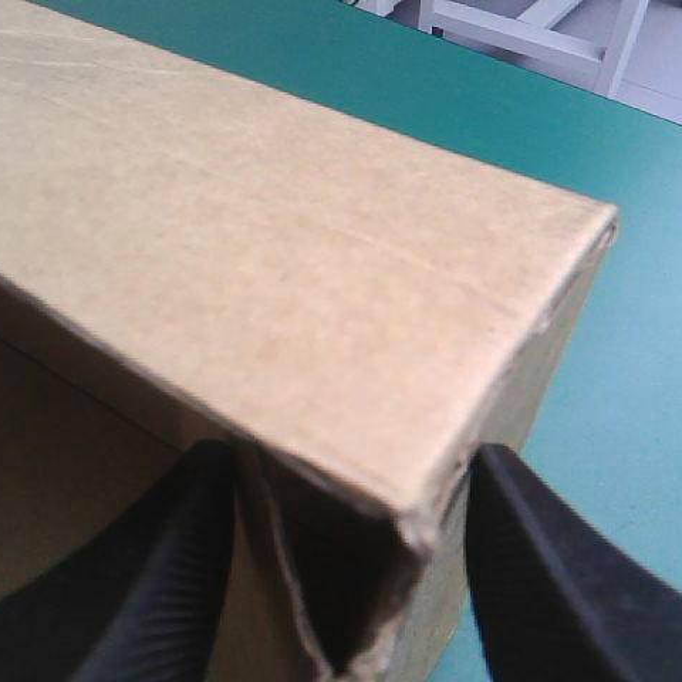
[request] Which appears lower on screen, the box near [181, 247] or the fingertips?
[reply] The fingertips.
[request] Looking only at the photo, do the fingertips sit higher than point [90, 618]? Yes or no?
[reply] Yes.
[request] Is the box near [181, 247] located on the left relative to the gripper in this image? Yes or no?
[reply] Yes.
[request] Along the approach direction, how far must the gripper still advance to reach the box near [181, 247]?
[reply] Around 20 millimetres.
